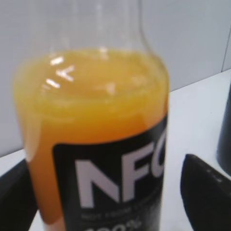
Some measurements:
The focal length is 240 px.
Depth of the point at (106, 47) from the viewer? 10.7 in
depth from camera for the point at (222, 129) 8.3 in
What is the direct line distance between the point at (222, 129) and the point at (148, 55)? 5.8 in
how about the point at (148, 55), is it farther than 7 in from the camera yes
